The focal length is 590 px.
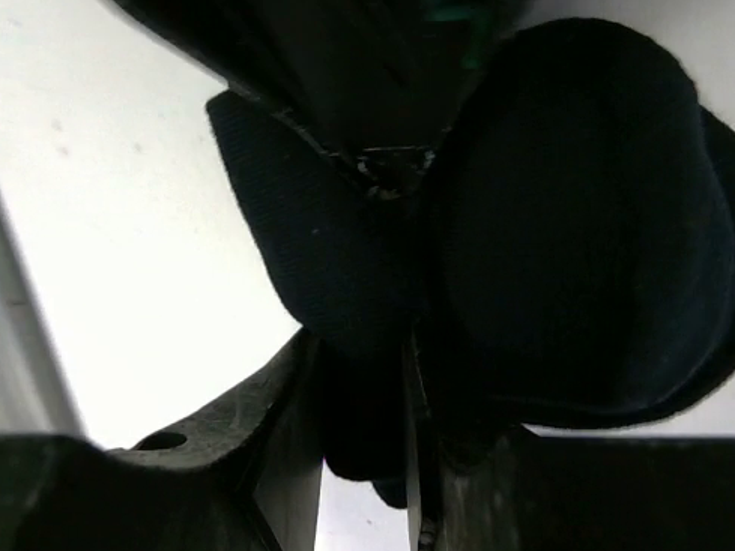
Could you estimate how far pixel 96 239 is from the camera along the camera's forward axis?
0.182 metres

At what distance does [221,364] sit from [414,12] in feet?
0.429

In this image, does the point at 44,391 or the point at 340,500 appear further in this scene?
the point at 44,391

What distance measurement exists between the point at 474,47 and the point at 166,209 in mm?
110

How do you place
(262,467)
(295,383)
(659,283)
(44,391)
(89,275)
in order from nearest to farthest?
(262,467), (295,383), (659,283), (89,275), (44,391)

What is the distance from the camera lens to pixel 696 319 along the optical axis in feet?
0.403

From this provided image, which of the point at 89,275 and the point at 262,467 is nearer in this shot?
the point at 262,467

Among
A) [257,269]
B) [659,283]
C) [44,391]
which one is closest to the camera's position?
[659,283]

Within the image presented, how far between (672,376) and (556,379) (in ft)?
0.082

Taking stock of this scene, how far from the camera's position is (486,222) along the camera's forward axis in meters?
0.134

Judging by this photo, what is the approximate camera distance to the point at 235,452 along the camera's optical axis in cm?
7.0

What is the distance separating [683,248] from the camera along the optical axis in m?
0.120

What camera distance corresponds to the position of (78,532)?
3.7 centimetres

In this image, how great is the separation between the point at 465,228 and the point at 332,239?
32 mm

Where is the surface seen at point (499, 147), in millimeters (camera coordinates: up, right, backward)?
(28, 29, -129)

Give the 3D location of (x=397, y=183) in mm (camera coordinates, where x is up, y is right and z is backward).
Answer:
(19, 6, -125)

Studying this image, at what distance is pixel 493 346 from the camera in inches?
5.52

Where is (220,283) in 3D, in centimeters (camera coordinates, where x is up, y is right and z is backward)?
(-0.2, -4.3, -17.4)

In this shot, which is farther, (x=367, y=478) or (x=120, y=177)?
(x=120, y=177)

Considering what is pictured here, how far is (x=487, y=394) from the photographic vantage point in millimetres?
143

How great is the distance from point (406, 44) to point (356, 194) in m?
0.039

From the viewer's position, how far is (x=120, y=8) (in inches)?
2.92
